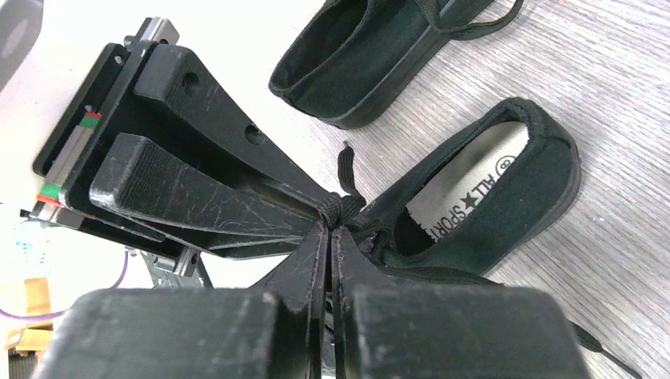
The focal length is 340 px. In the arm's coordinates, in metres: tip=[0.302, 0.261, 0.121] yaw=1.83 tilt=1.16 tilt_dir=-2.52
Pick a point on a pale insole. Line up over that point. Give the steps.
Pale insole: at (447, 199)
Spot straight below the gripper: (371, 231)
Offset right in the picture ≈ 0.020 m
Offset up in the picture ≈ 0.021 m
Picture right, in the arm's axes = (cos(yaw), sin(yaw)) = (cos(1.83), sin(1.83)) = (-0.256, 0.967)
Picture up, in the arm's axes = (-sin(yaw), cos(yaw)) = (-0.967, -0.256)
Move = offset right × picture right + offset up × picture up = 0.020 × (-0.256, 0.967) + 0.021 × (-0.967, -0.256) = (-0.025, 0.014) m
Target = tip + move = (0.302, 0.261) + (-0.025, 0.014) = (0.277, 0.275) m
Length of the move = √((-0.025)² + 0.014²) = 0.029 m
Lined up already (within 0.02 m)? 0.029 ≥ 0.02, so no
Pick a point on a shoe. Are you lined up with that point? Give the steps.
Shoe: at (368, 41)
Spot straight below the gripper: (371, 231)
Offset right in the picture ≈ -0.016 m
Offset up in the picture ≈ 0.123 m
Picture right, in the arm's axes = (cos(yaw), sin(yaw)) = (cos(1.83), sin(1.83)) = (-0.256, 0.967)
Picture up, in the arm's axes = (-sin(yaw), cos(yaw)) = (-0.967, -0.256)
Move = offset right × picture right + offset up × picture up = -0.016 × (-0.256, 0.967) + 0.123 × (-0.967, -0.256) = (-0.115, -0.047) m
Target = tip + move = (0.302, 0.261) + (-0.115, -0.047) = (0.187, 0.214) m
Length of the move = √((-0.115)² + (-0.047)²) = 0.124 m
Lined up (within 0.02 m)? 0.124 ≥ 0.02, so no
